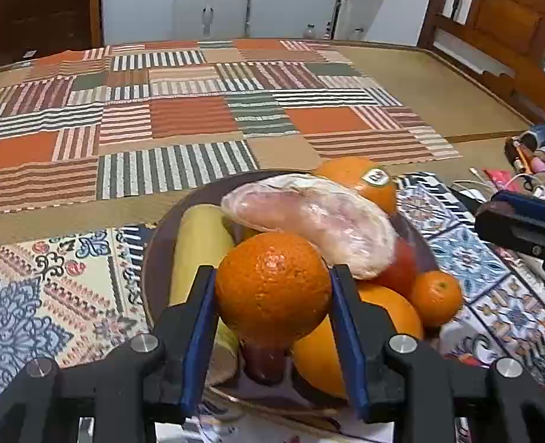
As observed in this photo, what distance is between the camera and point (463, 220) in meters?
0.311

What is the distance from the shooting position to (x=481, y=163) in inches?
30.51

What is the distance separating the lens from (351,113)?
851 millimetres

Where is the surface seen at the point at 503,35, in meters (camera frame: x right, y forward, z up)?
(0.920, 1.073, 0.709)

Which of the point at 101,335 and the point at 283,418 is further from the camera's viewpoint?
the point at 101,335

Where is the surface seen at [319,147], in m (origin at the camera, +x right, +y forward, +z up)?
(0.095, 0.720, 0.149)

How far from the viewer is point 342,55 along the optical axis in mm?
1203

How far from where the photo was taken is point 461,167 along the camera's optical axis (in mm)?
746

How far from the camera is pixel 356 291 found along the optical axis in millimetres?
103

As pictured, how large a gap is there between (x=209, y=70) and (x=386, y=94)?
52.0 cm

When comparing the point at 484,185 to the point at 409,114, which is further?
the point at 409,114

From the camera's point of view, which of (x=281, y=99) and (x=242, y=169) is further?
(x=281, y=99)

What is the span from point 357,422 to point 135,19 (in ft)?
6.848

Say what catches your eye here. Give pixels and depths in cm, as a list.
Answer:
- dark fruit plate (152,264): 21.6 cm
- small mandarin (437,297): 18.5 cm
- wooden headboard (540,46): 94.5 cm
- striped patchwork mat (181,123): 72.7 cm

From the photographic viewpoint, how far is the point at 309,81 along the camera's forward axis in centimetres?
96.8

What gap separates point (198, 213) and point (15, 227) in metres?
0.437

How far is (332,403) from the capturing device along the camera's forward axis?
0.164m

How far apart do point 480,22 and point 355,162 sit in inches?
56.94
